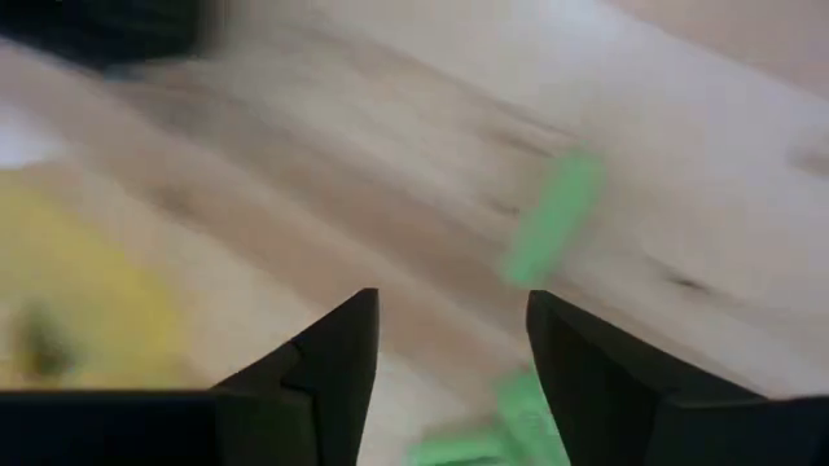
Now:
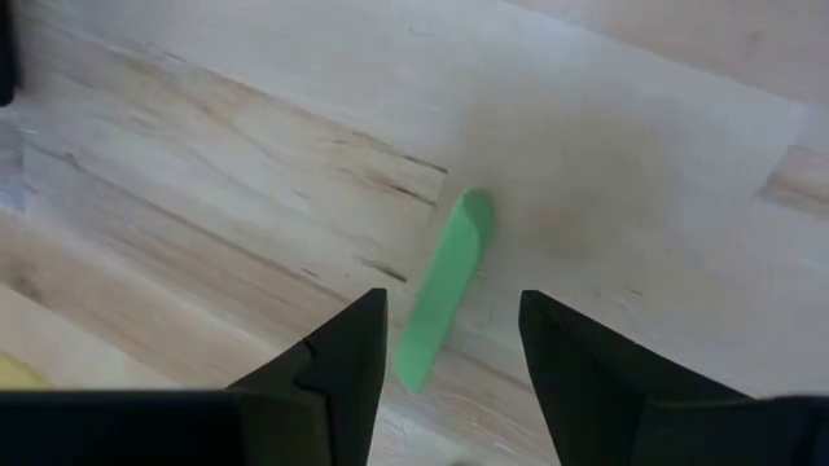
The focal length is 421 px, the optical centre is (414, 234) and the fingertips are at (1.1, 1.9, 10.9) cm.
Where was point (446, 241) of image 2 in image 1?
[558, 186]
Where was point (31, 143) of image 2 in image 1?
[211, 90]
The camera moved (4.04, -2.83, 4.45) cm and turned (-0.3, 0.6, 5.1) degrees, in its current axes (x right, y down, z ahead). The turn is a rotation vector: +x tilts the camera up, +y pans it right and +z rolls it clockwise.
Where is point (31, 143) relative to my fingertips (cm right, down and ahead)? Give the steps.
Match in image 1: (211, 90)
Lens distortion: small
Corrected for the turn = (211, 90) rotated by (0.3, -0.6, -5.1) degrees = (193, 106)
Shift in x = 193 − 31 = 162 px
Pixels from centre = 193 − 414 = -221 px
Depth = (focal length × move right − pixels from centre × move ahead) / shift = (421 × 4.04 − (-221) × 4.45) / 162 = (1700.84 − (-983.45)) / 162 = 2684.29 / 162 = 16.6 cm
Right of the camera ≈ -15.3 cm
Down from the camera ≈ -3.6 cm
From the fingertips = (right, down, depth) − fingertips = (-15.3, -3.6, 16.6) − (1.1, 1.9, 10.9) = (-16.4, -5.5, 5.7) cm
Would closing now pinch that exact spot? no
